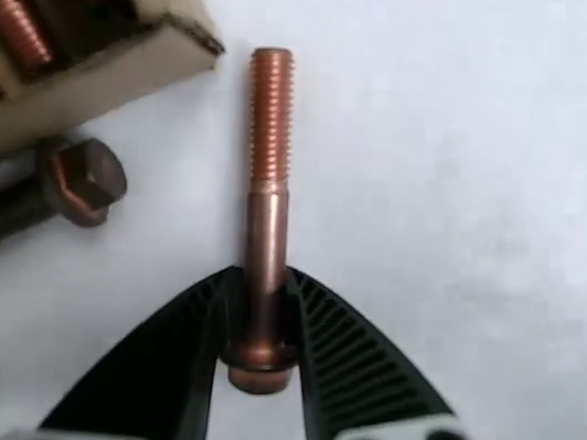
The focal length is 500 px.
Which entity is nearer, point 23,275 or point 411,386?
point 411,386

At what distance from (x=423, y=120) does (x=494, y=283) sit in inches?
1.76

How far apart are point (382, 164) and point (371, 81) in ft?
0.062

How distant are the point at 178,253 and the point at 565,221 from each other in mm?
92

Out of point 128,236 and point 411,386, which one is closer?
point 411,386

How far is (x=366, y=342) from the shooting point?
103mm

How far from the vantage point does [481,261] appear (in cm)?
12.2

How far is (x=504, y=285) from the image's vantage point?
0.407ft

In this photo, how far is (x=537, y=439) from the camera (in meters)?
0.133

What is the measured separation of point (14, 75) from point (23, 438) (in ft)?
0.245

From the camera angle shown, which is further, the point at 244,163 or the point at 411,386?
the point at 244,163

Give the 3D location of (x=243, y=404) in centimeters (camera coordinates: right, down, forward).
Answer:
(-1.3, 4.7, 12.9)

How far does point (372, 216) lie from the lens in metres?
0.117

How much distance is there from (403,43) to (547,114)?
0.037 metres

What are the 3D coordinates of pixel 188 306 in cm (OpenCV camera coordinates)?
(-2.4, 1.9, 11.2)

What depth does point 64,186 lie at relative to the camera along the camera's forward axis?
0.323 feet

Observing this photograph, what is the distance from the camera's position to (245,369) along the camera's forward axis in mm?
120

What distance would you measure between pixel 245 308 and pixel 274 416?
3.1 cm

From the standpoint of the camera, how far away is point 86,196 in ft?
0.332

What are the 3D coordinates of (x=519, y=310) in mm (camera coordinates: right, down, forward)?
(56, 22, 126)

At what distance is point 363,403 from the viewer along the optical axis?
0.088m
